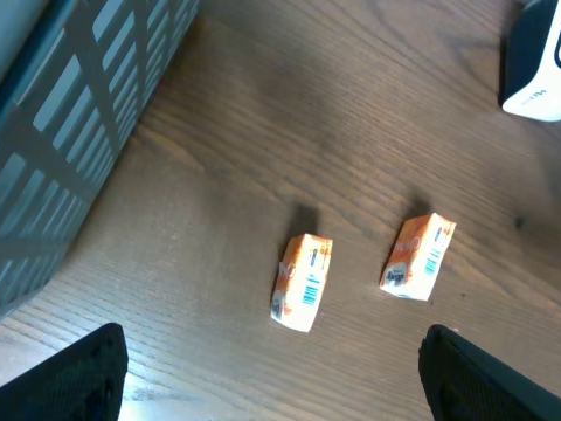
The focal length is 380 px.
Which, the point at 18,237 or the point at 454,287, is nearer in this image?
the point at 18,237

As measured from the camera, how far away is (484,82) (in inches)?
17.30

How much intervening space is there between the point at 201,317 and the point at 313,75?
25.5 centimetres

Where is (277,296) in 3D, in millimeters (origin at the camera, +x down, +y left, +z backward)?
(72, 3, -318)

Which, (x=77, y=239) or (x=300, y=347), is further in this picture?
(x=300, y=347)

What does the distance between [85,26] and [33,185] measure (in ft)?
0.20

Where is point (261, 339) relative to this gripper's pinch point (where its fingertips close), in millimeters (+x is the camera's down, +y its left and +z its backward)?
(80, 14, -240)

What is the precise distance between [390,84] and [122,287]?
33.0 centimetres

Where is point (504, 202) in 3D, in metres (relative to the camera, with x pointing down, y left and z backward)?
(-0.008, -0.248, -0.425)

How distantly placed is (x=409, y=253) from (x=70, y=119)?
28.7cm

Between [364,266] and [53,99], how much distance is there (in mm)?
309

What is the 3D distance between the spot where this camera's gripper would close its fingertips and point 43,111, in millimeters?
96

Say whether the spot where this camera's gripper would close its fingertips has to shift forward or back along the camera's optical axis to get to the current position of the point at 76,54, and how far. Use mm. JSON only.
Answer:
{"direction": "forward", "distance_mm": 23}

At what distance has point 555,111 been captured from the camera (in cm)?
43.0

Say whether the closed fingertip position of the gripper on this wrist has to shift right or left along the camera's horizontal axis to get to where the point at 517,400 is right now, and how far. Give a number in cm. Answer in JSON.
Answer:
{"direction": "right", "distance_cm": 4.2}

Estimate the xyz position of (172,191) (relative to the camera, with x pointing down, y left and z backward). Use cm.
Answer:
(-1.7, 9.5, -33.0)

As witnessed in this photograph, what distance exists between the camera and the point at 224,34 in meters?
0.36

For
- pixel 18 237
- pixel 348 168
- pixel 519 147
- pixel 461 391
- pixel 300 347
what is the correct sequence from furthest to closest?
pixel 519 147
pixel 348 168
pixel 300 347
pixel 18 237
pixel 461 391

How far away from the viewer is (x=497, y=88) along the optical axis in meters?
0.44

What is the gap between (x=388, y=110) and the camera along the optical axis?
400 mm

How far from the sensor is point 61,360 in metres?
0.07

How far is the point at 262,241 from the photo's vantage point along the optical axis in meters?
0.35

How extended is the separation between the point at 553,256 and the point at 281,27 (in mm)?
391

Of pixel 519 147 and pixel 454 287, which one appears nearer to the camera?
pixel 454 287

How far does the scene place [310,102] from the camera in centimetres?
37.7

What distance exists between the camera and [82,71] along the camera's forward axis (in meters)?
0.13

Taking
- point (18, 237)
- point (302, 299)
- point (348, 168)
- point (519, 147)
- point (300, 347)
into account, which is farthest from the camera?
point (519, 147)
